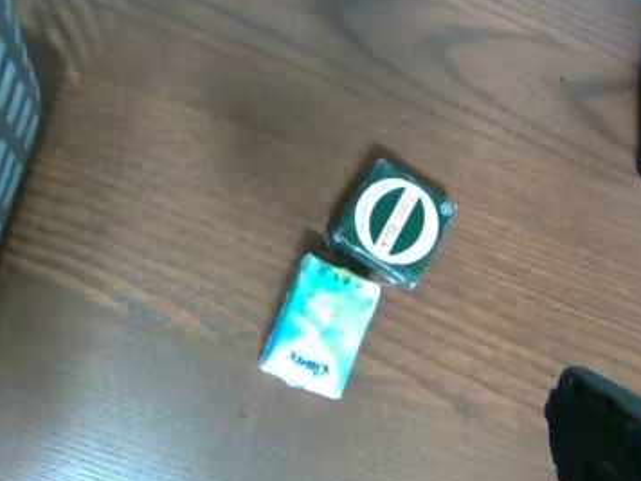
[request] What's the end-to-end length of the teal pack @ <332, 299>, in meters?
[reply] Probably 0.076 meters.
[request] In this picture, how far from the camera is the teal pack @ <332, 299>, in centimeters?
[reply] That's 35.5 centimeters.
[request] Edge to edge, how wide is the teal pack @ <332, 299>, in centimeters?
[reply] Just about 5.0 centimeters.
